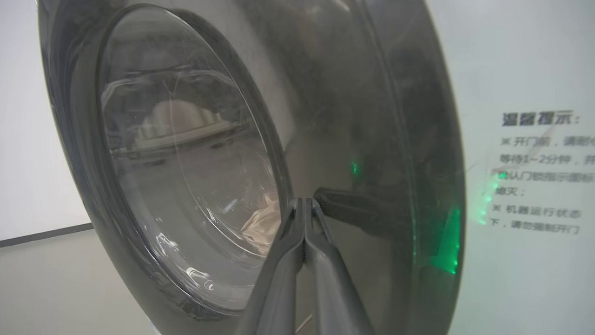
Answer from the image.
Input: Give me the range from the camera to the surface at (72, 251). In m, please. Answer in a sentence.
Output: The distance between the lens and the surface at (72, 251) is 1.035 m.
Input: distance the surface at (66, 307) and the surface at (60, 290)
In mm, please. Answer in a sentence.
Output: The surface at (66, 307) and the surface at (60, 290) are 139 mm apart.
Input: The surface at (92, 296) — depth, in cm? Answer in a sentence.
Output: The camera is separated from the surface at (92, 296) by 71.7 cm.
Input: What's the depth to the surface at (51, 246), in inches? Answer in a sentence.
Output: The surface at (51, 246) has a depth from the camera of 43.0 in.
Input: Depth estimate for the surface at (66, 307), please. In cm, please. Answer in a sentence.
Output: Looking through the camera, the surface at (66, 307) is about 67.5 cm away.
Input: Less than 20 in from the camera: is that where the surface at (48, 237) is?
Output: No
